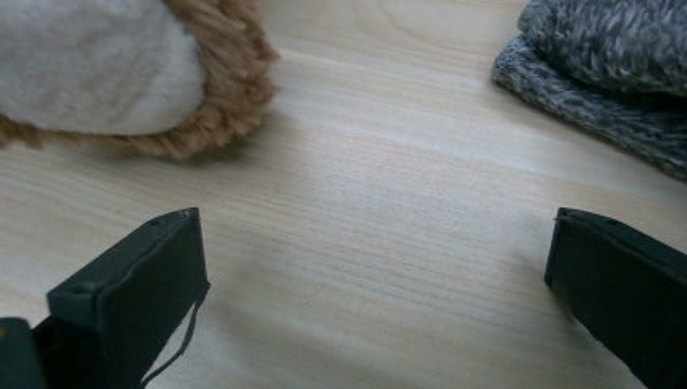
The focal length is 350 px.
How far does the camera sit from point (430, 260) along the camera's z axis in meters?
0.103

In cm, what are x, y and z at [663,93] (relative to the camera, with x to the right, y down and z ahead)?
(9.3, -2.9, 10.1)

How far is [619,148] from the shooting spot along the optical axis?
114 millimetres

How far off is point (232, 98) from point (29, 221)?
0.277ft

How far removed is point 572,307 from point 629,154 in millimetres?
66

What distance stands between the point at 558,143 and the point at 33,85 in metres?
0.149

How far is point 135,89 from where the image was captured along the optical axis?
9.1 cm

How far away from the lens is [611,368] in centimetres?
8.7

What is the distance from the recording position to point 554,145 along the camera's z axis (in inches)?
4.58

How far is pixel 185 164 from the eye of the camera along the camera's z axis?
0.124 metres

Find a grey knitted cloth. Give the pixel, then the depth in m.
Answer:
(608, 65), 0.099 m

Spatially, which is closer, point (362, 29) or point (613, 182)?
point (613, 182)

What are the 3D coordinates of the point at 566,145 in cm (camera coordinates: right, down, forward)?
(7.4, -1.6, 11.6)

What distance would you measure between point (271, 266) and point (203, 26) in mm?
68

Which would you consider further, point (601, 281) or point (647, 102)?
point (647, 102)

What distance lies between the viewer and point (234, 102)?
4.13 inches

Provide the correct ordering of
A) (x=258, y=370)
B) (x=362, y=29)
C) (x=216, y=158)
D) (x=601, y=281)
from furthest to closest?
1. (x=362, y=29)
2. (x=216, y=158)
3. (x=258, y=370)
4. (x=601, y=281)

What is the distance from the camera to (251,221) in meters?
0.113
